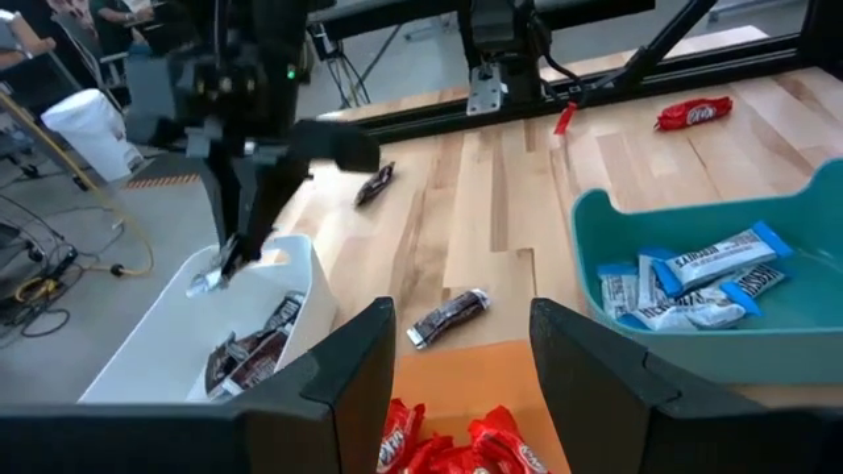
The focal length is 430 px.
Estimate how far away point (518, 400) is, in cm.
29.3
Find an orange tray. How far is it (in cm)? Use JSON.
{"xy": [464, 381], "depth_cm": 28.6}
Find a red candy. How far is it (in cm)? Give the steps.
Pixel: (698, 111)
Edges: (658, 122), (731, 101)
Span in the image = √((731 − 658)² + (122 − 101)²) = 76 px
True span ≈ 8.6 cm
Depth = focal length × true span / span in the image = 430 × 8.6 / 76 = 48.7 cm
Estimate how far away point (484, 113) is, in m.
0.630
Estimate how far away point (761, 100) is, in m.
0.505
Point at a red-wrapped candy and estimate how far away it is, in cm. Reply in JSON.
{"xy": [495, 436], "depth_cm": 26.5}
